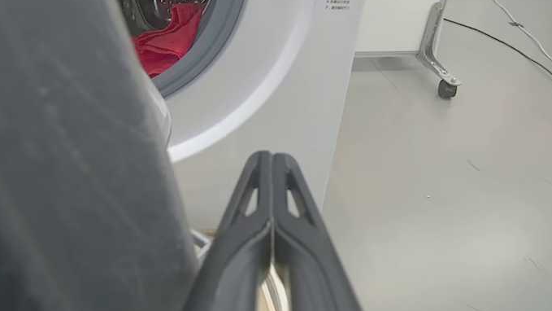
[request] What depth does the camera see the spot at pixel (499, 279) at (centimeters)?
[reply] 68.1
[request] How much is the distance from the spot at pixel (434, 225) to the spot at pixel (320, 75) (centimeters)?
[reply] 45.5
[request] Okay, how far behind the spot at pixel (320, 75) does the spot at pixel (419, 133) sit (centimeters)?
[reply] 54.4
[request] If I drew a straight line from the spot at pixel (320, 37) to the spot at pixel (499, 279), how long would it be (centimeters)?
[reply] 53.8
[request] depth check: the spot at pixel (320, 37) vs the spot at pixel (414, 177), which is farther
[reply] spot at pixel (414, 177)
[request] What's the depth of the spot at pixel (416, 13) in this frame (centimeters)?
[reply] 112.9
